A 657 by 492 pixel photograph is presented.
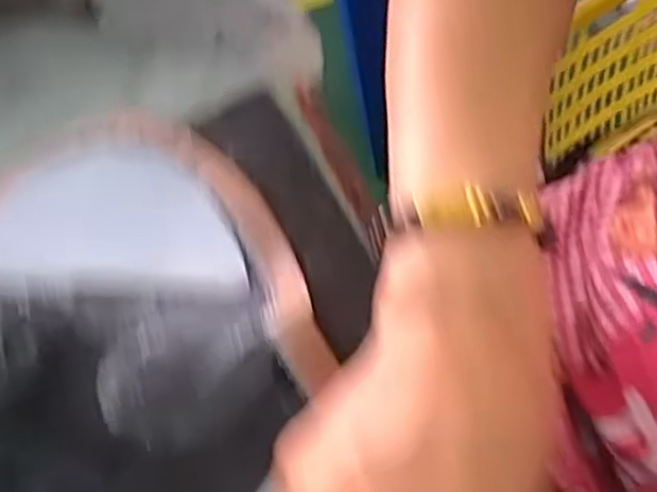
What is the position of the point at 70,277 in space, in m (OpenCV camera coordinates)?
(-0.118, 0.014, 0.351)

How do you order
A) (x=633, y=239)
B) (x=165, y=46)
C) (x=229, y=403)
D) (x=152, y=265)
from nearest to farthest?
(x=229, y=403) → (x=152, y=265) → (x=633, y=239) → (x=165, y=46)

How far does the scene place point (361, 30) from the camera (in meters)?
0.86

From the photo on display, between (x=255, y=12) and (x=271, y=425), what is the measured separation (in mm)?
247

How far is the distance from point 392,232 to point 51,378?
0.508ft

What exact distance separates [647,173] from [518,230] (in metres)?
0.23

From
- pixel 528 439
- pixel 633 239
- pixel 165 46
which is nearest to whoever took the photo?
pixel 528 439

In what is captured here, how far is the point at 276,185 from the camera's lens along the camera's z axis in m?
0.37

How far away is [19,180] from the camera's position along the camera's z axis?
1.231 feet

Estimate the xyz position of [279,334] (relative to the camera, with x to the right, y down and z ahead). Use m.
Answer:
(-0.019, 0.034, 0.299)

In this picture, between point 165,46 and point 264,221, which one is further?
point 165,46

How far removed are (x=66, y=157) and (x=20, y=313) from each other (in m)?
0.08

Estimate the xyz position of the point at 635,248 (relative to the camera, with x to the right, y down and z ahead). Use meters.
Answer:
(0.149, 0.001, 0.385)

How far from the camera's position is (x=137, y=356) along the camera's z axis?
32.0 centimetres

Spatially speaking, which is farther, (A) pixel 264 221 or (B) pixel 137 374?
(A) pixel 264 221

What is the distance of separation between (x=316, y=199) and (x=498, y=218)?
137 millimetres

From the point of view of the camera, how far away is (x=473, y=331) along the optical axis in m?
0.23

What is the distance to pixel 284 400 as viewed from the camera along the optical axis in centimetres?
29.5

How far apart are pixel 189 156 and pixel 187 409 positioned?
0.13m

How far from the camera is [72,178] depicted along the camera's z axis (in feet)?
1.22

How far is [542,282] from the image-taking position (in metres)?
0.24

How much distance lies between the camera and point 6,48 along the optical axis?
0.41 meters

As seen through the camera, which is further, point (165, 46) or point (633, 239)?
point (165, 46)
